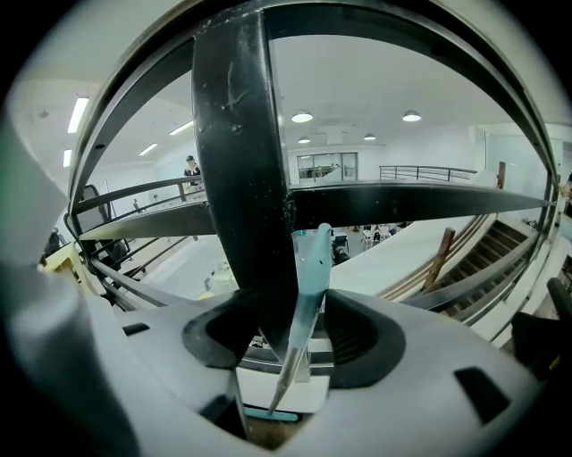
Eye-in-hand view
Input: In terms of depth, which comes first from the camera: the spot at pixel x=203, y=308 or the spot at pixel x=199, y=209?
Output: Going with the spot at pixel x=203, y=308.
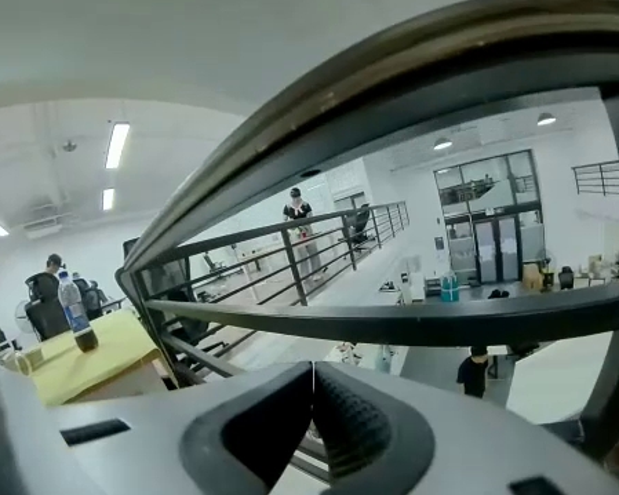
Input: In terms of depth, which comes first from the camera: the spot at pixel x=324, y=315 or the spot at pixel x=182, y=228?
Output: Going with the spot at pixel x=324, y=315.
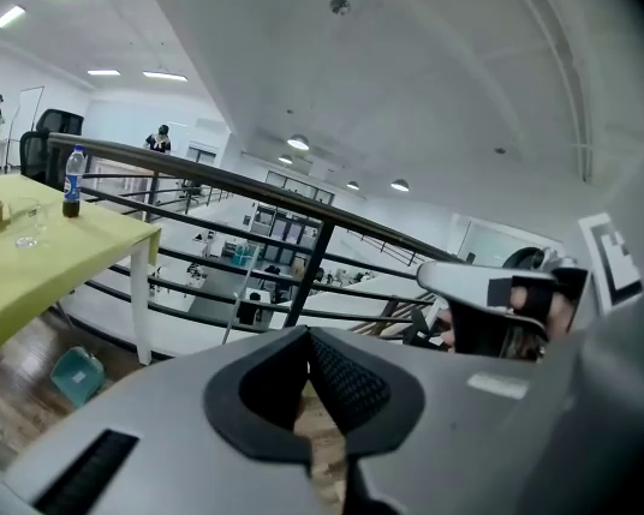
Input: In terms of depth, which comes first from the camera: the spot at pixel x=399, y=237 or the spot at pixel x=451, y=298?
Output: Going with the spot at pixel x=451, y=298.
